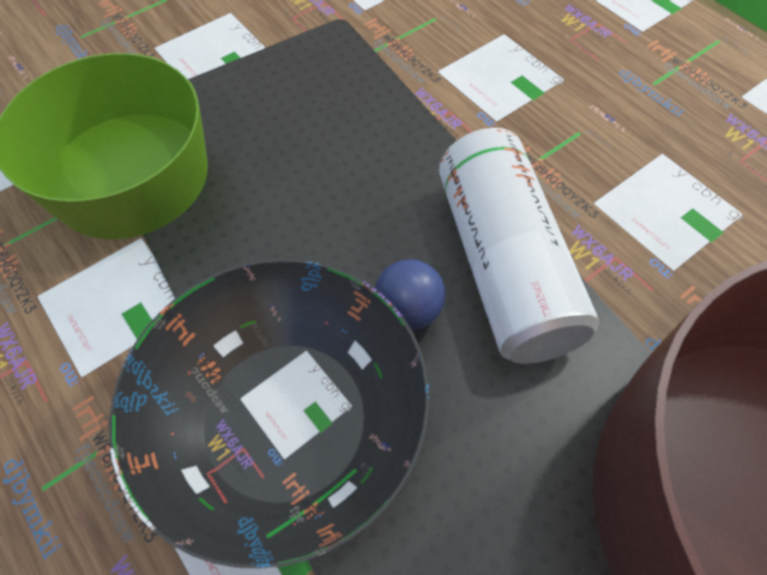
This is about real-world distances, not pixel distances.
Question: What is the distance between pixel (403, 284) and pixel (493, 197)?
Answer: 7 centimeters

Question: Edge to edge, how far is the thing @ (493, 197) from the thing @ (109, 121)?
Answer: 15 centimeters

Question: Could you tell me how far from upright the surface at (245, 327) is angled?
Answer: 44 deg

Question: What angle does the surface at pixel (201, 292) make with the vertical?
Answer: 20 deg

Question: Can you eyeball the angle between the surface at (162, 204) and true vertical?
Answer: 10 deg

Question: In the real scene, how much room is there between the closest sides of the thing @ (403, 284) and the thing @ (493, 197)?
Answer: 2 centimeters

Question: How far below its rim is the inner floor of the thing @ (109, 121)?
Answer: 5 centimeters

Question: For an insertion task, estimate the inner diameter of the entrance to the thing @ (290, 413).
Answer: 15 centimeters

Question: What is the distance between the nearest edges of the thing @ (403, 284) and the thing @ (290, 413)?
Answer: 1 centimeter

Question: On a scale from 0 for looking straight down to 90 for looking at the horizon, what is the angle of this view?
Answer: 29 deg

